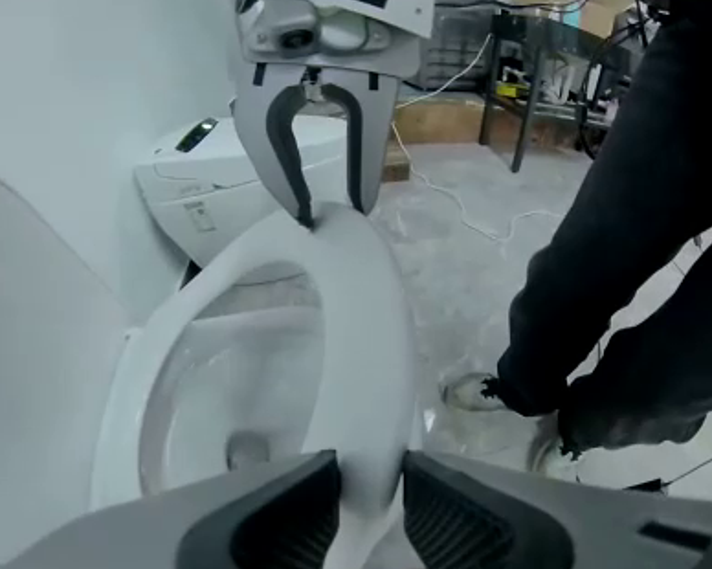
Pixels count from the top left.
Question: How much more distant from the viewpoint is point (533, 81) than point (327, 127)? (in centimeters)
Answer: approx. 33.6 cm

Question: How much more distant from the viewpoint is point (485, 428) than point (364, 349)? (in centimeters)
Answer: approx. 47.7 cm

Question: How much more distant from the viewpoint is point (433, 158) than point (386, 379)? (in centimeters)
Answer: approx. 149.3 cm

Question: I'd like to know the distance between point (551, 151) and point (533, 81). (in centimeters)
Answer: approx. 85.9 cm

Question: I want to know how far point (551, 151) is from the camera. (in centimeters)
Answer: approx. 175.6 cm

